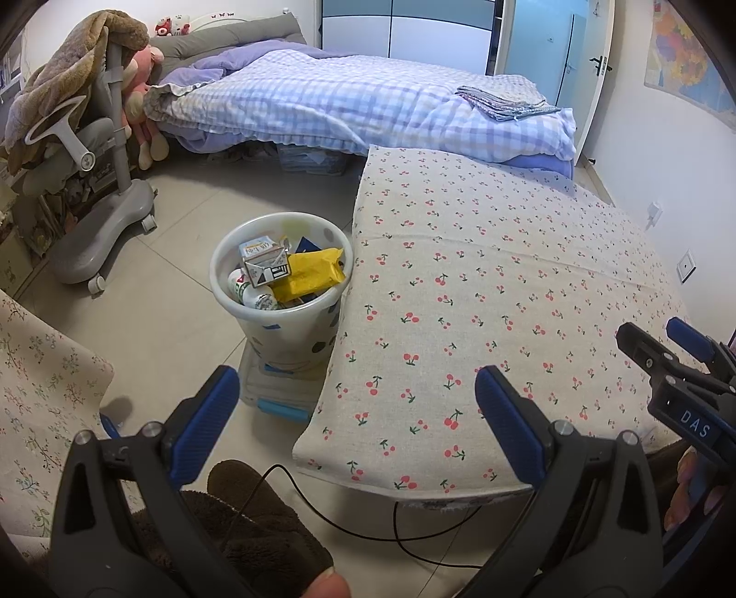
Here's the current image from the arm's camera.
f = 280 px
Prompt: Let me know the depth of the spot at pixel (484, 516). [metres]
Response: It's about 0.376 metres away.

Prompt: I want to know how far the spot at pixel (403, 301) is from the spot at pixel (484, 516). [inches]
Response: Around 19.0 inches.

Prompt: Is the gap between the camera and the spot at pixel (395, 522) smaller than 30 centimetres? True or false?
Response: False.

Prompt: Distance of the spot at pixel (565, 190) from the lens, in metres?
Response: Around 0.490 metres.

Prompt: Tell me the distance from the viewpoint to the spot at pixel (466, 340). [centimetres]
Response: Around 25.9 centimetres.

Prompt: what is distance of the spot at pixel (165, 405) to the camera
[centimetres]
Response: Its depth is about 48.2 centimetres.

